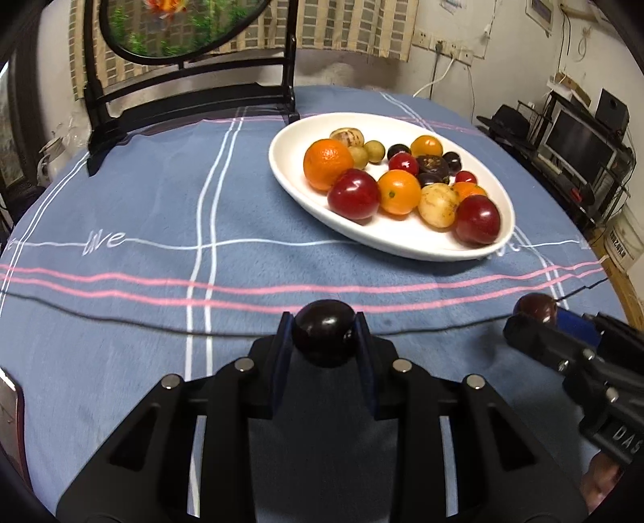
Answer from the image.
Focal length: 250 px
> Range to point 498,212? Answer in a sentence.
The camera sees point 498,212 at a depth of 156 millimetres.
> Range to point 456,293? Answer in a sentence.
The camera sees point 456,293 at a depth of 159 millimetres.
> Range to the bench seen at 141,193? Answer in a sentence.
The camera sees the bench seen at 141,193 at a depth of 204 millimetres.
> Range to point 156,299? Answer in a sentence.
The camera sees point 156,299 at a depth of 134 millimetres.
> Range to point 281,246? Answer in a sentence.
The camera sees point 281,246 at a depth of 173 millimetres.
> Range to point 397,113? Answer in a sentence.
The camera sees point 397,113 at a depth of 378 millimetres.
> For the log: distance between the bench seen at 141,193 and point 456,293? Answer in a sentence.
The direct distance between the bench seen at 141,193 and point 456,293 works out to 306 millimetres.
